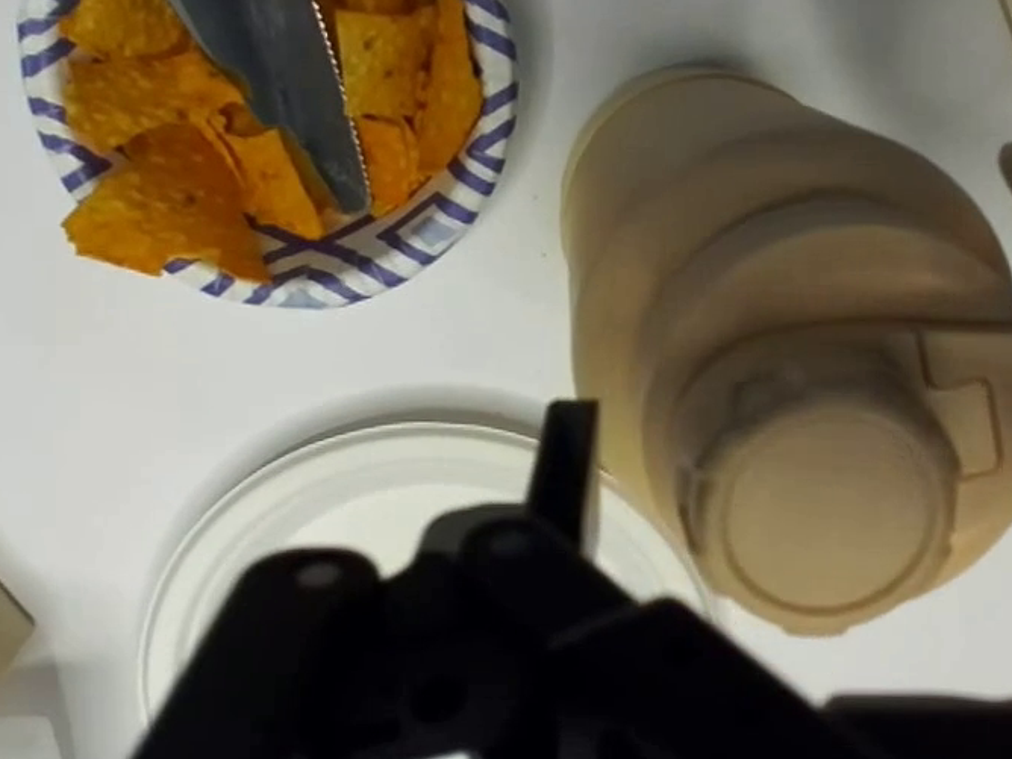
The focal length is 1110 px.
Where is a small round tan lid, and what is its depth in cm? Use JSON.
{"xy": [815, 493], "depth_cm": 15.8}
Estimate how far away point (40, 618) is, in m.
0.434
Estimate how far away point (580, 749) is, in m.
0.098
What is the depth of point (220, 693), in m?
0.094
